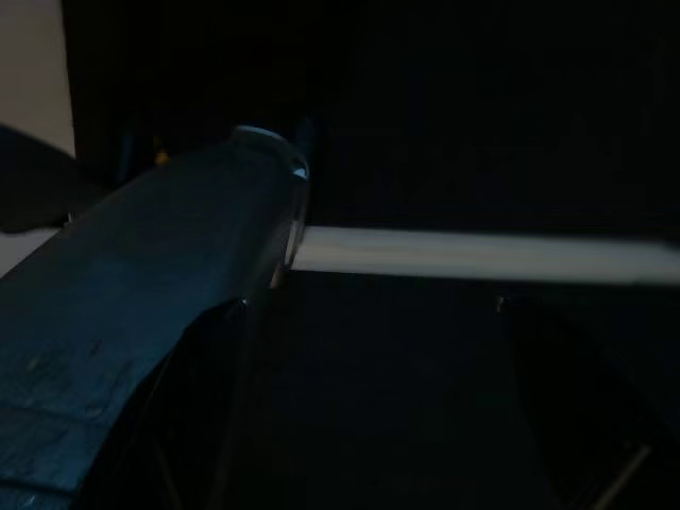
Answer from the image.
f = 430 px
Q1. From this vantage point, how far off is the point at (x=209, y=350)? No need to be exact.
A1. The camera is 83 millimeters from the point at (x=209, y=350).

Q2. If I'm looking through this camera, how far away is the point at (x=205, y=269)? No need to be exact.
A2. It's about 124 millimeters away.

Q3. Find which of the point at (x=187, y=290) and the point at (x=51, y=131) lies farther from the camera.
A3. That's the point at (x=51, y=131).

